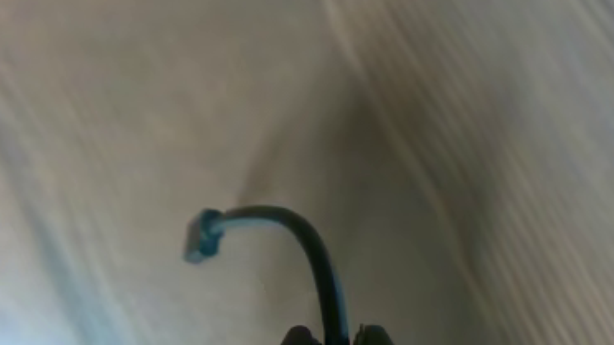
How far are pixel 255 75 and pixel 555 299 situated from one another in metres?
0.227

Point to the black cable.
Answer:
[319, 266]

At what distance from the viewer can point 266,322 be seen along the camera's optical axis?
27.6cm

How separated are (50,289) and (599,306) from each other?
31.6 centimetres

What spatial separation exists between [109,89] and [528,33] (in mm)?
275

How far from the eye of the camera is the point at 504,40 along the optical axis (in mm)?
358

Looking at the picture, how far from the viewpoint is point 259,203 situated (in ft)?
0.948

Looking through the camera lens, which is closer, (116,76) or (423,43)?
(116,76)

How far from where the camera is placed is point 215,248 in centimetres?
27.8

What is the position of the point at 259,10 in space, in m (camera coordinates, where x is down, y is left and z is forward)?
(-0.095, 0.027, 0.315)

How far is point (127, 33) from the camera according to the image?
0.957 ft

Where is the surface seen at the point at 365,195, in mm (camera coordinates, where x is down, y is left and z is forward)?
(13, -34, 305)

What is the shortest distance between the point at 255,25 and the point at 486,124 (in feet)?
0.515

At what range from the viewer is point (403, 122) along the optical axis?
0.323 m

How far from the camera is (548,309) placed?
320 mm

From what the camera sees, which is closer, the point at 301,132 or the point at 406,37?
the point at 301,132

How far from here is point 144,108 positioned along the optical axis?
0.285 meters

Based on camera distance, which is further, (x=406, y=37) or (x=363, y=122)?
(x=406, y=37)
